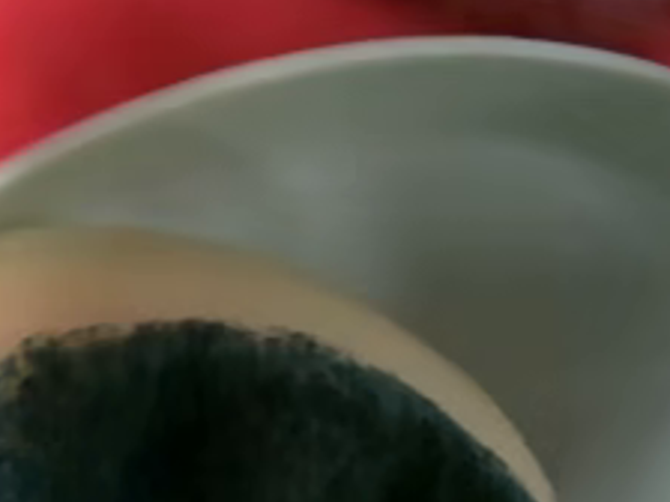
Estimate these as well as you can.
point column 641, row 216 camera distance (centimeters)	12
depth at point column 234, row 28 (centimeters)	10
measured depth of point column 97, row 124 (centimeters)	10
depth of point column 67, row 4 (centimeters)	10
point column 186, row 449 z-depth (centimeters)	7
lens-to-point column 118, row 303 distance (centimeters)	7
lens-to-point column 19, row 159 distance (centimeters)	10
